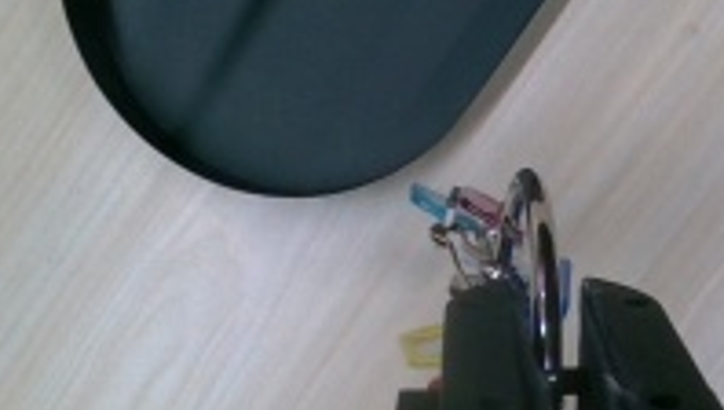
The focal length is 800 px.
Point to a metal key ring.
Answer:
(539, 236)

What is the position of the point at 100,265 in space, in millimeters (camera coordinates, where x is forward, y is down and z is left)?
(326, 25, 100)

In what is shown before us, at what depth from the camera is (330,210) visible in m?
0.314

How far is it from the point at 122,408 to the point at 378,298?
0.113 meters

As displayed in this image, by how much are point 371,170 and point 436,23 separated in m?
0.060

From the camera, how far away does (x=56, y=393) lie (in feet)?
1.085

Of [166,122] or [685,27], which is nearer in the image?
[685,27]

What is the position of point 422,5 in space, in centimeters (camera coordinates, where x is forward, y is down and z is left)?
(30.5, -7.4, -2.4)

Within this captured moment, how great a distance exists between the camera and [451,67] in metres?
0.306

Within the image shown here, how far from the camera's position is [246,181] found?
1.035ft

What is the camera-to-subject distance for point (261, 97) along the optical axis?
31.4cm

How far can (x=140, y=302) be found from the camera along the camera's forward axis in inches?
12.78

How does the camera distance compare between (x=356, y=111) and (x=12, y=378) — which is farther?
(x=12, y=378)

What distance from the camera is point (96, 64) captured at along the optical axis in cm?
29.9

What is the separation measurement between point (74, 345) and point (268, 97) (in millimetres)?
126

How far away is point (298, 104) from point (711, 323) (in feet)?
0.601

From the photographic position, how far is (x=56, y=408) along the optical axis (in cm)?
33.1

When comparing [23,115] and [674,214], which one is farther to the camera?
[23,115]
